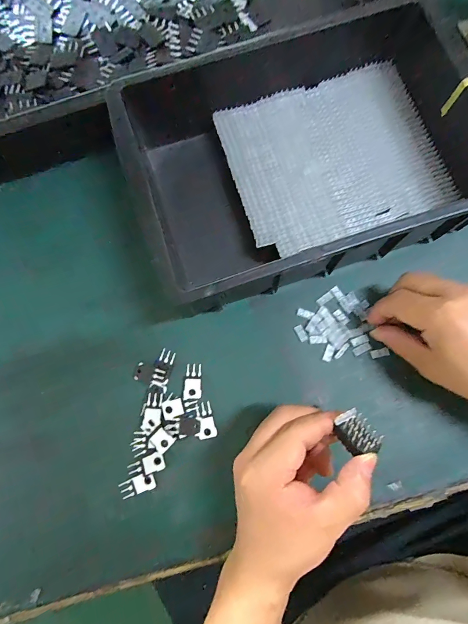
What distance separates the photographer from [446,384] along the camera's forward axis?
267mm

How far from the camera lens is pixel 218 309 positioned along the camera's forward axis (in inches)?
13.11

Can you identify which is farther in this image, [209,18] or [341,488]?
[209,18]

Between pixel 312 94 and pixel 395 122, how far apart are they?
0.279ft

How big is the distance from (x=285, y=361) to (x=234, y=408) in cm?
6.4

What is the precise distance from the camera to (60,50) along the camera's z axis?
15.31 inches

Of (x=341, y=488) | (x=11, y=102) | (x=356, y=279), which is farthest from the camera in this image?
(x=356, y=279)

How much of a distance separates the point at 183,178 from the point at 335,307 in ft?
0.658

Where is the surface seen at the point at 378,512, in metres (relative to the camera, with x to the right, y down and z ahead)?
(0.122, 0.170, 0.293)

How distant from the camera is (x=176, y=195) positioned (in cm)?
35.5

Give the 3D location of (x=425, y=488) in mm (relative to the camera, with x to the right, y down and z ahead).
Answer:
(164, 151, 296)

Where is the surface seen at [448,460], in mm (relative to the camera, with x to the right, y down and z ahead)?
(186, 129, 301)

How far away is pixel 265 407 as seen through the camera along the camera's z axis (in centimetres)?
31.8

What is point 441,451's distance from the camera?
303 millimetres

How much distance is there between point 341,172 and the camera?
32.4 centimetres

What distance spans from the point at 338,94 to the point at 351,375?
0.273 m

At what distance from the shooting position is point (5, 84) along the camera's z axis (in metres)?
0.380

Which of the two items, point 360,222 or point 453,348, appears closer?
point 453,348

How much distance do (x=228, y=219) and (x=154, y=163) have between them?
97 millimetres

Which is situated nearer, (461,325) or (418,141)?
(461,325)

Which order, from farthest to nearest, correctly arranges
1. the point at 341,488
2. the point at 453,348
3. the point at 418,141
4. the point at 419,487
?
the point at 418,141 → the point at 419,487 → the point at 453,348 → the point at 341,488

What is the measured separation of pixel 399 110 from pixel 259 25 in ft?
0.620

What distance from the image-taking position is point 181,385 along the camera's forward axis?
316mm
